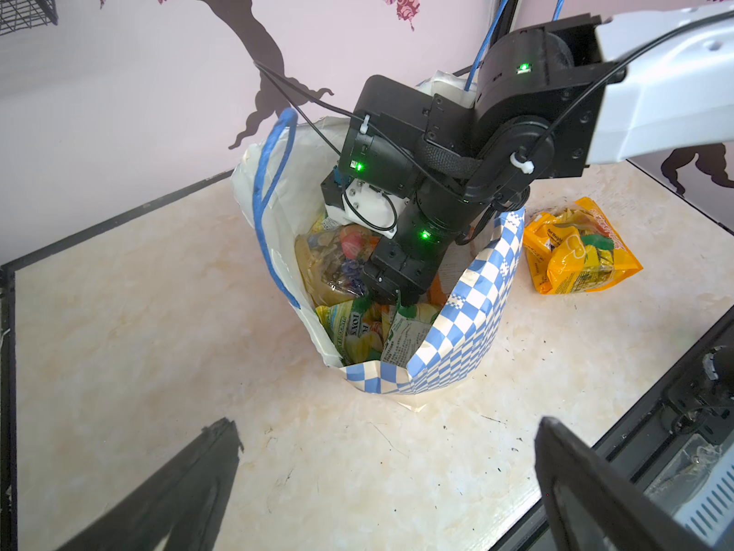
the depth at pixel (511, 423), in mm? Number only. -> 412
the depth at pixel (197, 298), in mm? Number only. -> 521
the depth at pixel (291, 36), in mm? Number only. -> 570
